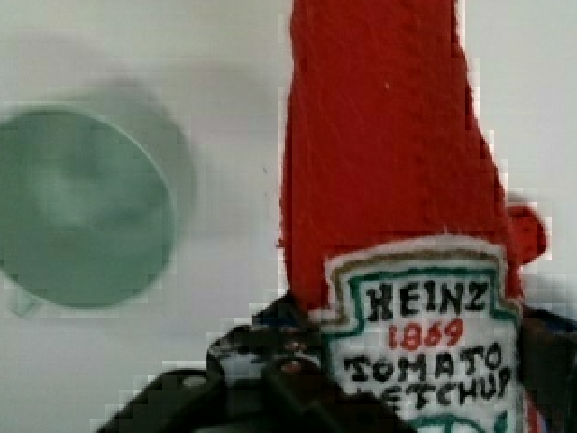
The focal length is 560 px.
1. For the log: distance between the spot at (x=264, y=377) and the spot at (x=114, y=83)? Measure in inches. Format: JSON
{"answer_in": 12.5}
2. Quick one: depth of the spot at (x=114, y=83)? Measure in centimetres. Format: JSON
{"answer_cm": 38.0}
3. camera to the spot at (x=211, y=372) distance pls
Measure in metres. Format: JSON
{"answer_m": 0.108}
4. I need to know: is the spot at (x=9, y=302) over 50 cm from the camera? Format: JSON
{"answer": false}
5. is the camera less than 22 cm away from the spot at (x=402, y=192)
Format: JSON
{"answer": true}
